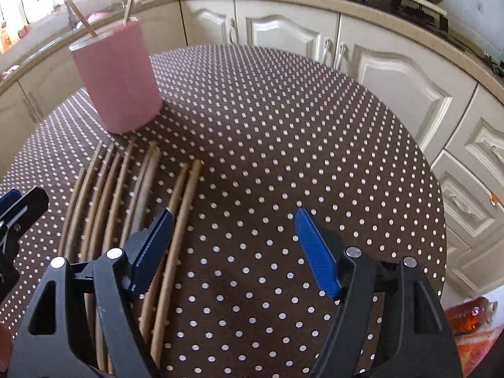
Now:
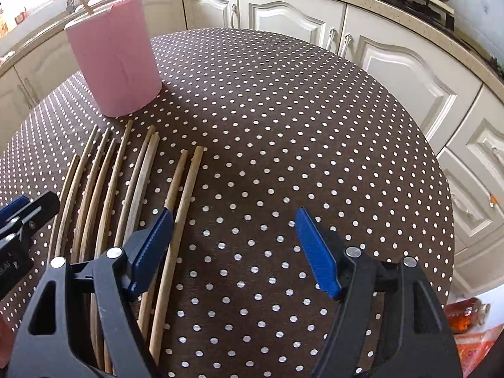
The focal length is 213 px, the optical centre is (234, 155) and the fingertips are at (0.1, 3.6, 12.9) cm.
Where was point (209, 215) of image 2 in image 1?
[206, 221]
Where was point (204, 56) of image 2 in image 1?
[203, 74]
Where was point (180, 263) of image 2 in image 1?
[179, 265]
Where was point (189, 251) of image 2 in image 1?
[187, 254]
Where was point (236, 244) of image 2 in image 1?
[229, 248]
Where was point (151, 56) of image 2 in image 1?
[152, 76]
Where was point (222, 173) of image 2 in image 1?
[217, 184]
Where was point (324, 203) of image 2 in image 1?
[312, 209]
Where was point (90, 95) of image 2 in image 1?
[95, 113]
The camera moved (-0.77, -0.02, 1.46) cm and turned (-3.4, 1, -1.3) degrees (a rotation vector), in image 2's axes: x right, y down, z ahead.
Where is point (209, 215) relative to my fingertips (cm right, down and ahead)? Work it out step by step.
Same point in image 1: (206, 221)
Lens distortion: small
Corrected for the turn = (206, 221) rotated by (3.4, -1, 1.3) degrees = (201, 207)
Shift in x = 201 - 209 = -8 px, too small to triangulate
Depth by eye: about 13.0 cm
Right of the camera = (x - centre x) * depth / focal length = (209 - 234) * 13.0 / 213 = -1.5 cm
Down from the camera = (y - centre y) * depth / focal length = (215 - 155) * 13.0 / 213 = 3.7 cm
Offset = (right, down, depth) - fingertips = (-1.5, 3.7, 13.0) - (0.1, 3.6, 12.9) = (-1.6, 0.1, 0.1) cm
Between the fingers? yes
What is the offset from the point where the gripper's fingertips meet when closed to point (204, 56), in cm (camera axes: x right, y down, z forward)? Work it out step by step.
Same point in image 1: (203, 74)
Lens distortion: small
Corrected for the turn = (203, 74) rotated by (3.4, -1, 1.3) degrees = (200, 58)
Shift in x = 200 - 204 = -4 px, too small to triangulate
Depth by eye: about 26.7 cm
Right of the camera: about -4.0 cm
Down from the camera: about -13.5 cm
Offset = (right, down, depth) - fingertips = (-4.0, -13.5, 26.7) - (0.1, 3.6, 12.9) = (-4.1, -17.1, 13.8) cm
Between the fingers? no
